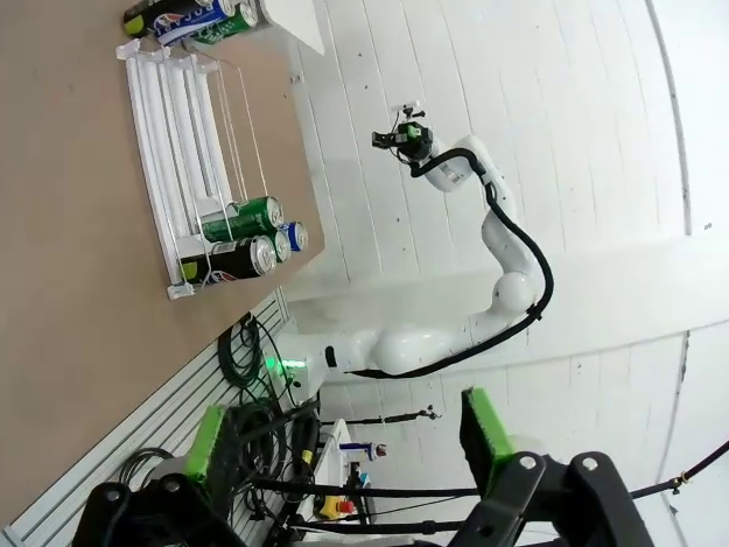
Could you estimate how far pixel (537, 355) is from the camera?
Somewhere near 2278 mm.

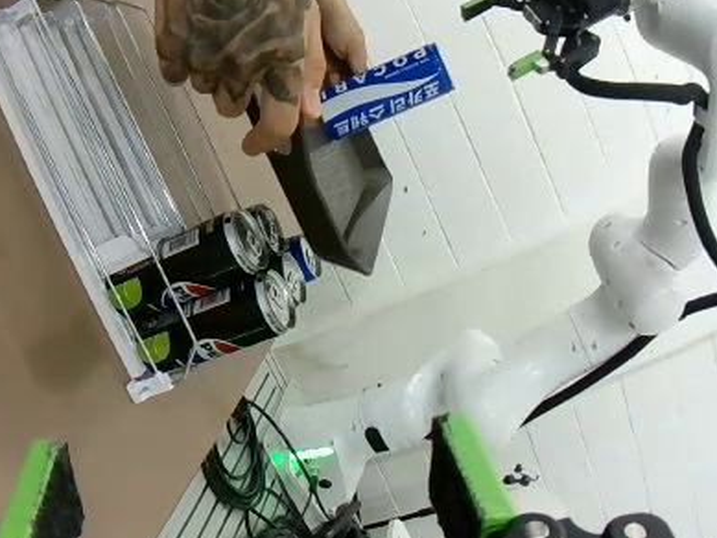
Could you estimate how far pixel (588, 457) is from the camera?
Somewhere near 2551 mm.

